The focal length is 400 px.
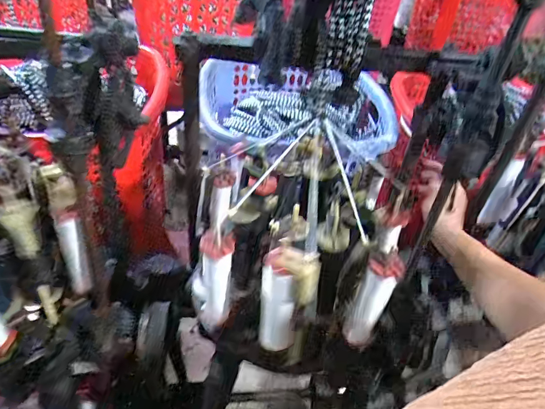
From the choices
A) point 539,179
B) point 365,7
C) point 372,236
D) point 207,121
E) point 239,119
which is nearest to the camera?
point 365,7

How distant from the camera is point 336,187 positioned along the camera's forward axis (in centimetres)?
55.1

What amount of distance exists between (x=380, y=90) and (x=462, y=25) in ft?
1.526

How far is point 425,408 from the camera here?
0.302m

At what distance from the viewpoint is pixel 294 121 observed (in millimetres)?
776

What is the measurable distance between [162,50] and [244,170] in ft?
2.648

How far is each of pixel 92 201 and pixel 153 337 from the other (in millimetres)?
302

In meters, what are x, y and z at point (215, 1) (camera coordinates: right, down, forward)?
(-0.147, -0.528, 1.041)

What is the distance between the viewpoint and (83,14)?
1.194m

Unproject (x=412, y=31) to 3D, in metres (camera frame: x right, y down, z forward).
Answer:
(0.391, -0.484, 1.120)

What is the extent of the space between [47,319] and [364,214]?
466 millimetres

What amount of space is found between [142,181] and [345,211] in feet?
1.644

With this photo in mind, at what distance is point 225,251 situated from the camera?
1.545 ft

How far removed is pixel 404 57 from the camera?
1.427 feet

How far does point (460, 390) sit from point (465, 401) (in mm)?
11

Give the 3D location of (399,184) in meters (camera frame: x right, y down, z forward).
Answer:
(0.173, -0.027, 0.545)

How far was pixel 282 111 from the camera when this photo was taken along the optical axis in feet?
2.562

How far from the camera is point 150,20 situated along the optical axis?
46.03 inches

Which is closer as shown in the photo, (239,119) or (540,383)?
(540,383)

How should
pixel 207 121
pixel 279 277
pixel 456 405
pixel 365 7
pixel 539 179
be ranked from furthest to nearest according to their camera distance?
1. pixel 207 121
2. pixel 539 179
3. pixel 279 277
4. pixel 365 7
5. pixel 456 405

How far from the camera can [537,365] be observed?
0.841ft

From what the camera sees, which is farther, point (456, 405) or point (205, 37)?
point (205, 37)

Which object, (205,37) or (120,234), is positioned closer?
(205,37)
